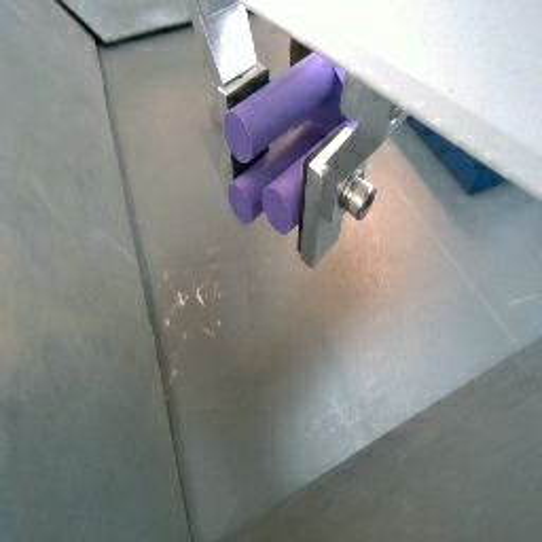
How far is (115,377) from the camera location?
0.656 ft

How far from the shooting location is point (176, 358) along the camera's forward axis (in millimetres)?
243

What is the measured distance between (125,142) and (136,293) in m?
0.174

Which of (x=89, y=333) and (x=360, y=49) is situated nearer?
(x=360, y=49)

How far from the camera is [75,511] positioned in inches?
5.86

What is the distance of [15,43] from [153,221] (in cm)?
19.5

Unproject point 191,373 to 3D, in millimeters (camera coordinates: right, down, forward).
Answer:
(-53, 56, 238)

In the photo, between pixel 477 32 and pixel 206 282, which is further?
pixel 206 282

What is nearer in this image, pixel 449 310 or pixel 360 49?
pixel 360 49

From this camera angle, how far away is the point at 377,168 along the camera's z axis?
1.117ft

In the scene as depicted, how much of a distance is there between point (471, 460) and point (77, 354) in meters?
0.218

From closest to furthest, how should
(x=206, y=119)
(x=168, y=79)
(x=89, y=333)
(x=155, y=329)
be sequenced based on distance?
(x=89, y=333) → (x=155, y=329) → (x=206, y=119) → (x=168, y=79)

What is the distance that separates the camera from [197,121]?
381 mm

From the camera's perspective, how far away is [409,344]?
24.6 centimetres

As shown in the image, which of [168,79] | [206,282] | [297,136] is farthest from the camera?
[168,79]

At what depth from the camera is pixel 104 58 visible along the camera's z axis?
17.84 inches

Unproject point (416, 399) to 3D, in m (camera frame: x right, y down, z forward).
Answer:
(0.104, 0.067, 0.227)

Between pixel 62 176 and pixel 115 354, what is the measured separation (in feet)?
0.429

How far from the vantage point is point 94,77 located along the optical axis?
0.400 meters

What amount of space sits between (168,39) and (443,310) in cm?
45.1

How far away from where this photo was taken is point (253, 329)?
0.834 ft

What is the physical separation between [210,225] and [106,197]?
0.302 ft

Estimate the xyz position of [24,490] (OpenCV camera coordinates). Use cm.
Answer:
(-10.3, 7.1, 14.1)
